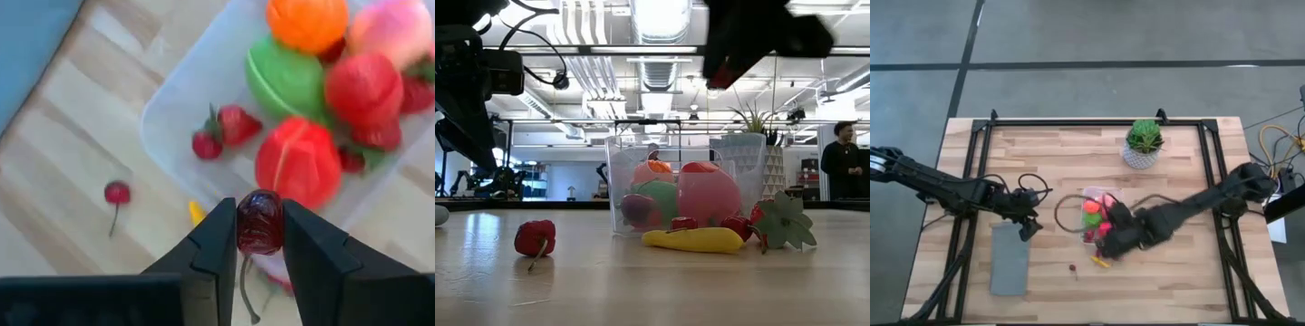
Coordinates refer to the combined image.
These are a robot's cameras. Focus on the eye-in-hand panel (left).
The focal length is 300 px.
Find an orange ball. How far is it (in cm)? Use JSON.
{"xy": [306, 19], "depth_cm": 18.4}
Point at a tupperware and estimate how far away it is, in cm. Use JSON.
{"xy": [185, 89], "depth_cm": 27.1}
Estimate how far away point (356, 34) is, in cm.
19.6
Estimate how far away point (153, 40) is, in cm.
28.4
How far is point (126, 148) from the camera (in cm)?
28.1
